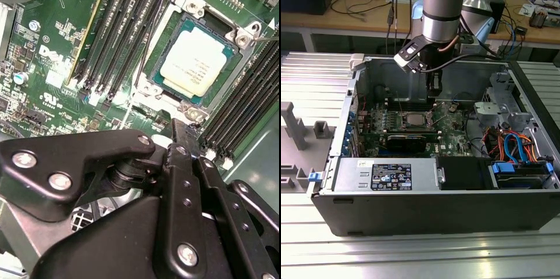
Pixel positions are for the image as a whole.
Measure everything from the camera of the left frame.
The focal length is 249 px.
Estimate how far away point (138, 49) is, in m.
0.197
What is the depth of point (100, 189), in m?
0.104
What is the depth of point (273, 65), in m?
0.204
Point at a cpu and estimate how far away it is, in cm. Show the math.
Location: (197, 61)
Edges: (176, 90), (210, 36)
Size in pixels = √((210 - 176)² + (90 - 36)²) = 64 px
Actual size ≈ 4.9 cm
Distance = focal length × actual size / size in pixels = 249 × 4.9 / 64 = 19.1 cm
